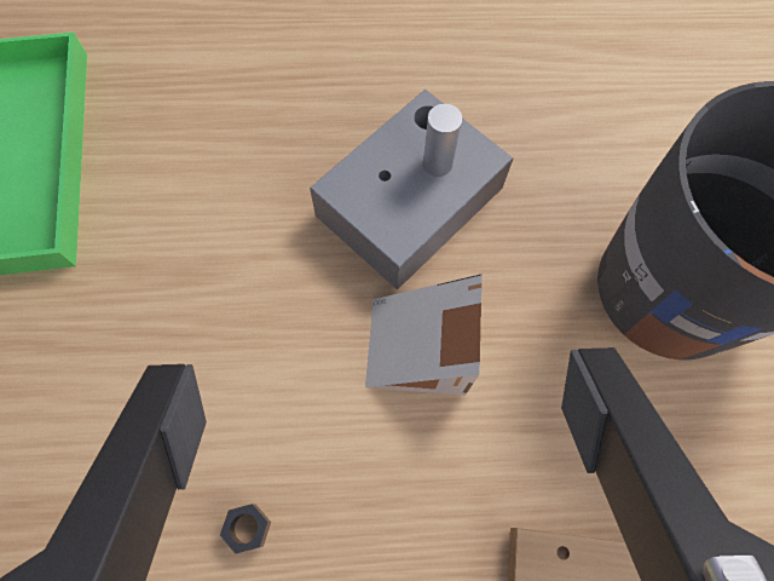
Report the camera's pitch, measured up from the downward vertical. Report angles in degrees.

21

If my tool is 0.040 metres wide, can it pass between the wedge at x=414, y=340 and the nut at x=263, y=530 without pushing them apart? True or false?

true

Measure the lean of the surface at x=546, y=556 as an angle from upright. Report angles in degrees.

90

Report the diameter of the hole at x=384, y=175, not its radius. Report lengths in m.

0.007

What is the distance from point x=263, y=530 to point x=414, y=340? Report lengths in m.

0.112

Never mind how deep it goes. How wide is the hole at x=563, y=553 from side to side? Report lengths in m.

0.006

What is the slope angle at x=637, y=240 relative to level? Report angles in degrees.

87

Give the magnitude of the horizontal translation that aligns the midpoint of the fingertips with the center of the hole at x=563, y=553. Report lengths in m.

0.091

